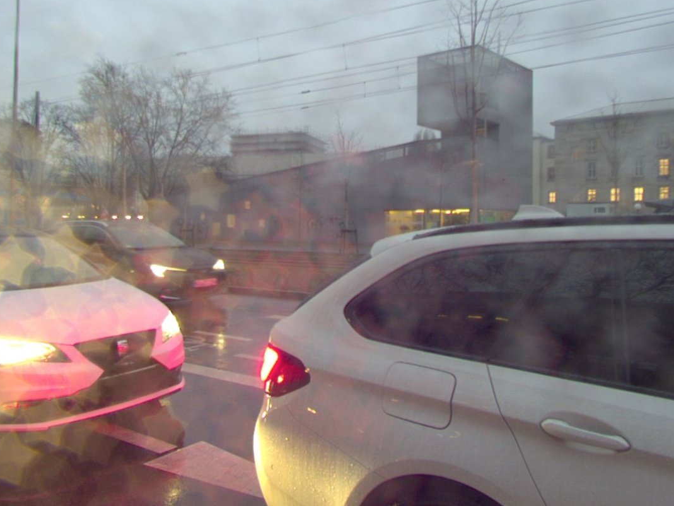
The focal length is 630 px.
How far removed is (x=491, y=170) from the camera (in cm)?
4435

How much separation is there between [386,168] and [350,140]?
21.5 meters

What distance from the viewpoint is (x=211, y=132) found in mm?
77116

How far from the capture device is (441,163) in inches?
1743

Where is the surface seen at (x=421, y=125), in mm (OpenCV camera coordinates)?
(6036, -8899, 45241)

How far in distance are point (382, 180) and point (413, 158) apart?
3157mm

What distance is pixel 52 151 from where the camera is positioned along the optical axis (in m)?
62.5

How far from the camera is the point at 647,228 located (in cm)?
188

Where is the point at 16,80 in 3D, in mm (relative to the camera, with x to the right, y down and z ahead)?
(-9933, -5183, 18568)

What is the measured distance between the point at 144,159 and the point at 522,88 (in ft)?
127

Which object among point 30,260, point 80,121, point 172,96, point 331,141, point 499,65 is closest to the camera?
point 30,260

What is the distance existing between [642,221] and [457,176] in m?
42.7

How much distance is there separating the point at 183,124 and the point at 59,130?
16906 mm

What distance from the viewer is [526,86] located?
48949 millimetres

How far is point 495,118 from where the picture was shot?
44.8 metres

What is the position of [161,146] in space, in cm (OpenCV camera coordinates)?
(-2063, -1215, 7181)

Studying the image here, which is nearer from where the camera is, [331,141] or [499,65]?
[499,65]

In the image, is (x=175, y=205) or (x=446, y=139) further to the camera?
(x=175, y=205)

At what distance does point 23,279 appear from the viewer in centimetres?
587

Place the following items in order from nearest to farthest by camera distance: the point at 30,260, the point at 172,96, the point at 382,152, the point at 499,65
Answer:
the point at 30,260
the point at 499,65
the point at 382,152
the point at 172,96

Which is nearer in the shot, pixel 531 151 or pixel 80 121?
pixel 531 151

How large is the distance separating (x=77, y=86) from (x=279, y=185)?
35.6m

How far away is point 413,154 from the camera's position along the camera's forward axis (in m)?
45.6
